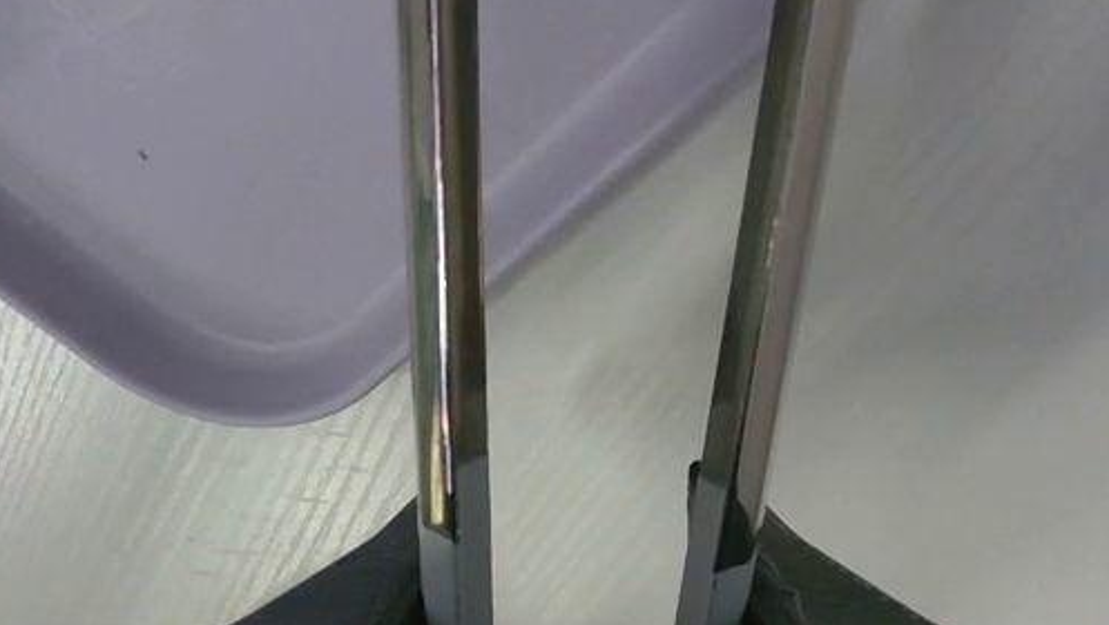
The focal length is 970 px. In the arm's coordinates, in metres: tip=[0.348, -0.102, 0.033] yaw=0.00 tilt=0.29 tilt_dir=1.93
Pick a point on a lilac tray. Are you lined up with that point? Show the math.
Lilac tray: at (130, 141)
Where the gripper would land: (601, 383)
Gap right in the image ~ -0.075 m
Gap up in the image ~ 0.042 m
Image right, in the arm's axes = (cos(yaw), sin(yaw)) = (cos(0.00), sin(0.00)) = (1.000, 0.000)
Image up, in the arm's axes = (-sin(yaw), cos(yaw)) = (0.000, 1.000)
Move = gap right * image right + gap up * image up = -0.075 * (1.000, 0.000) + 0.042 * (0.000, 1.000) = (-0.075, 0.042) m
Target = tip + move = (0.348, -0.102) + (-0.075, 0.042) = (0.273, -0.060) m
Distance to move = sqrt((-0.075)**2 + 0.042**2) = 0.086 m
Lined up (within 0.02 m)? 0.086 >= 0.02, so no
